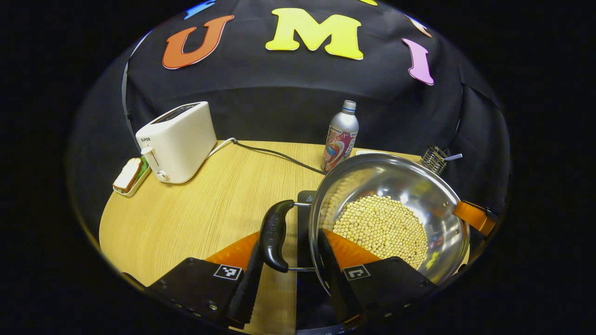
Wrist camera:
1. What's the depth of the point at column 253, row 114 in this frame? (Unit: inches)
19.5 inches.
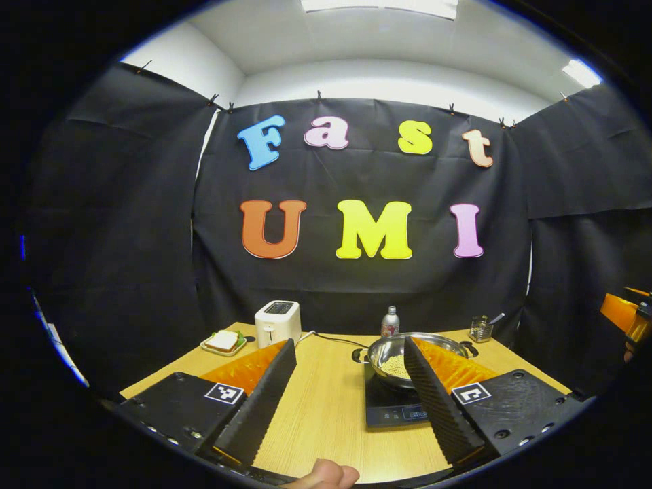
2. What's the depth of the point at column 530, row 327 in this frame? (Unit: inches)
25.9 inches.
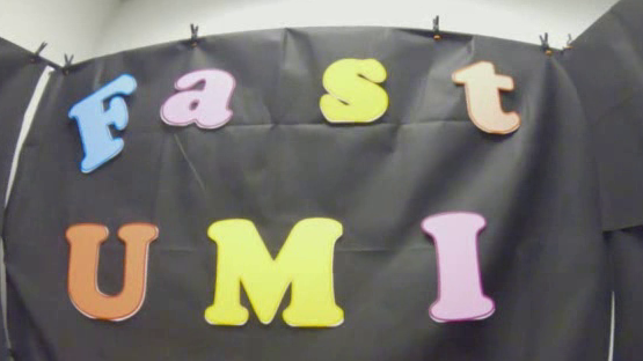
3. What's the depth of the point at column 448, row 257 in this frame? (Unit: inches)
34.8 inches.
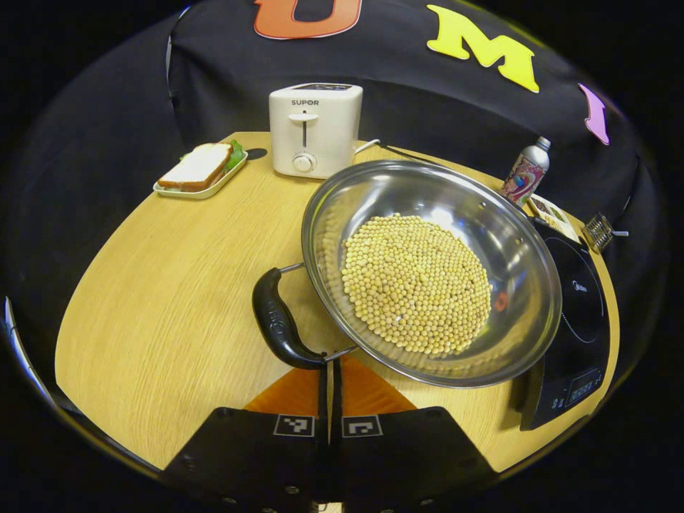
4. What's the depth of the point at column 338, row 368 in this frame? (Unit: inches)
4.8 inches.
